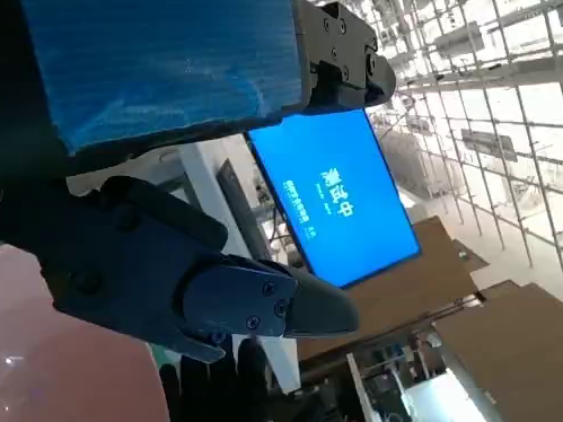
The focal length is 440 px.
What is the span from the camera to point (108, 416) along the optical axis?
0.316 meters

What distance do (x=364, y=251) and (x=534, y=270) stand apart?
333.9 centimetres

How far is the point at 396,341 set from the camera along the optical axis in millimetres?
3681

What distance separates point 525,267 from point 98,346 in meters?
4.417

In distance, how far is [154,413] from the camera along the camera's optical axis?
1.055 ft

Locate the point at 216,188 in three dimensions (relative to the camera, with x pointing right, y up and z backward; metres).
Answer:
(-0.157, 0.054, -1.084)

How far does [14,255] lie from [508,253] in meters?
4.824

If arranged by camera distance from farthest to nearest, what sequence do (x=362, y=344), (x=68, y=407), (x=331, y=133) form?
(x=362, y=344) > (x=331, y=133) > (x=68, y=407)

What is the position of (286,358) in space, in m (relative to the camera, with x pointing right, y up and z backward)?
(0.013, -0.390, -1.193)

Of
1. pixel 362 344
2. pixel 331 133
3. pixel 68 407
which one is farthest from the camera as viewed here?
pixel 362 344

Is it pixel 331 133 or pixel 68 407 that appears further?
pixel 331 133

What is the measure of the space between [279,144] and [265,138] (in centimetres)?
4.2

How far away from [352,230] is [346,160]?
211 millimetres

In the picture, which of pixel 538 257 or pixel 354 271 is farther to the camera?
pixel 538 257

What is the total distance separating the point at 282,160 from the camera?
1.243 metres

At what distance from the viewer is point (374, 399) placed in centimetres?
289.4

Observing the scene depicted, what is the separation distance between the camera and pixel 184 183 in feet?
3.630

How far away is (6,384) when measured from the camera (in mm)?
284

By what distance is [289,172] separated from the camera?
1.253 metres

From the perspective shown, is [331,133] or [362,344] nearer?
[331,133]

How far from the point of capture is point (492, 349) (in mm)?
2589

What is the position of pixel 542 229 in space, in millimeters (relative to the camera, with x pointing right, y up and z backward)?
(2505, -181, -4097)
